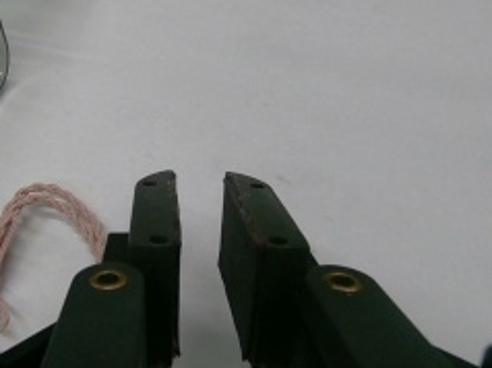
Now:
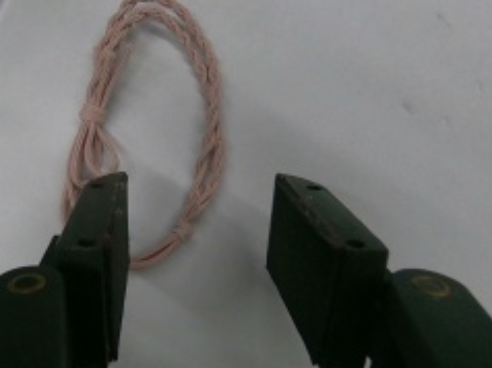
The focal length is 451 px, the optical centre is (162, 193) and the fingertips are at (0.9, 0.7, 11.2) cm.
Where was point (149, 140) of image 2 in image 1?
[43, 301]
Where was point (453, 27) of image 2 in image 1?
[292, 184]
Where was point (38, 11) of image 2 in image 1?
out of view
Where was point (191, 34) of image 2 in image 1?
[76, 210]
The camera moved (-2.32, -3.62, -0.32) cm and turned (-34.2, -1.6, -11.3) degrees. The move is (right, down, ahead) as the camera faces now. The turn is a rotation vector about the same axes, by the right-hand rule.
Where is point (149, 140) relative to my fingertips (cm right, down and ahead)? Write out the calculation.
Same point in image 1: (43, 301)
Lens distortion: small
Corrected for the turn = (43, 301) rotated by (34.2, 1.6, 11.3) degrees = (59, -2)
Disparity in y = -2 − 140 = -142 px
Pixels from centre = -2 − 193 = -195 px
Depth = (focal length × move down − pixels from centre × move ahead) ÷ disparity = (451 × (-3.62) − (-195) × (-0.32)) ÷ (-142) = (-1632.62 − 62.4) ÷ (-142) = -1695.02 ÷ (-142) = 11.9 cm
Right of the camera = (x − centre x) × depth ÷ focal length = (149 − 162) × 11.9 ÷ 451 = -0.3 cm
Down from the camera = (y − centre y) × depth ÷ focal length = (140 − 193) × 11.9 ÷ 451 = -1.4 cm
From the fingertips = (right, down, depth) − fingertips = (-0.3, -1.4, 11.9) − (0.9, 0.7, 11.2) = (-1.2, -2.1, 0.7) cm
Between the fingers? maybe
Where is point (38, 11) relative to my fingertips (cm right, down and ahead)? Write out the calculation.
Same point in image 1: out of view, so can't triangulate
Estimated depth ≈ 12.4 cm
Right of the camera = (x − centre x) × depth ÷ focal length = (38 − 162) × 12.4 ÷ 451 = -3.4 cm
Down from the camera = (y − centre y) × depth ÷ focal length = (11 − 193) × 12.4 ÷ 451 = -5.0 cm
From the fingertips = (right, down, depth) − fingertips = (-3.4, -5.0, 12.4) − (0.9, 0.7, 11.2) = (-4.3, -5.7, 1.2) cm
Between the fingers? no
